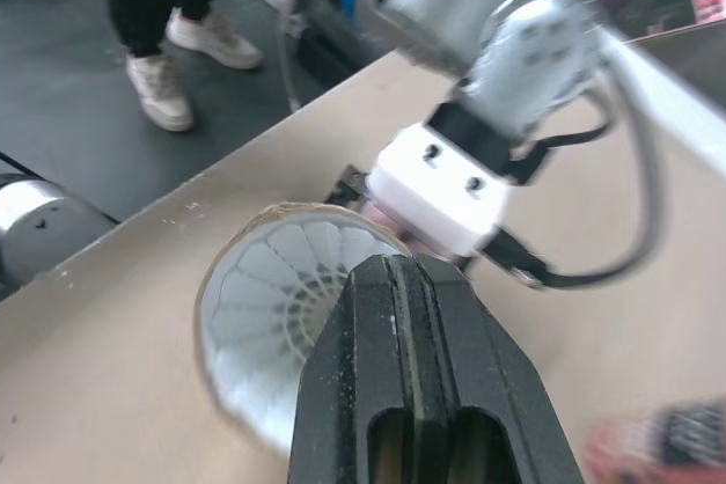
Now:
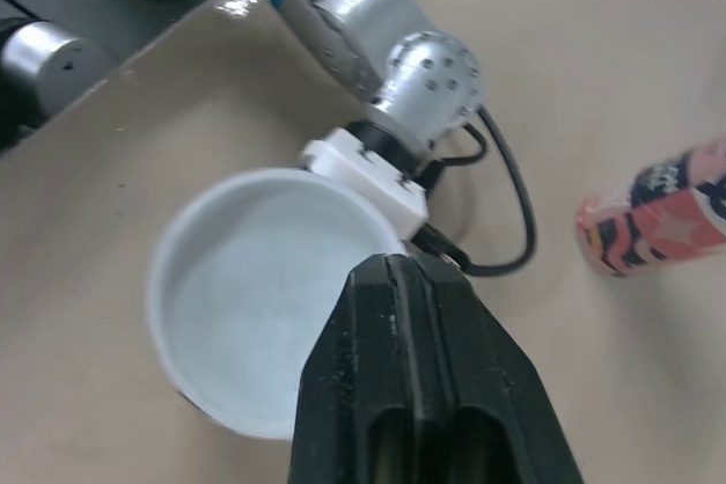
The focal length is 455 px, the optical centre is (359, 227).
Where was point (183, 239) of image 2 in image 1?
moved
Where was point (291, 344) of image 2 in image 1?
out of view
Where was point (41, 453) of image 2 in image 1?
out of view
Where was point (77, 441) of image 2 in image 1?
out of view
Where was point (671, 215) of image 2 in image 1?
[691, 477]
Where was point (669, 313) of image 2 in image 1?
out of view
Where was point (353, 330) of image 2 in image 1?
on the gripper
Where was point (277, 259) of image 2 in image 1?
out of view
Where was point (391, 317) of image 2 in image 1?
on the gripper
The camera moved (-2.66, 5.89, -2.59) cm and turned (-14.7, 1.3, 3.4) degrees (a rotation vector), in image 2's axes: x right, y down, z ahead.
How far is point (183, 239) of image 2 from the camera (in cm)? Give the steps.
Same point in image 1: it moved, so can't triangulate
Depth ≈ 11.5 cm
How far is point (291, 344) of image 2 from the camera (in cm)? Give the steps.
Same point in image 1: out of view, so can't triangulate
Depth ≈ 11.9 cm
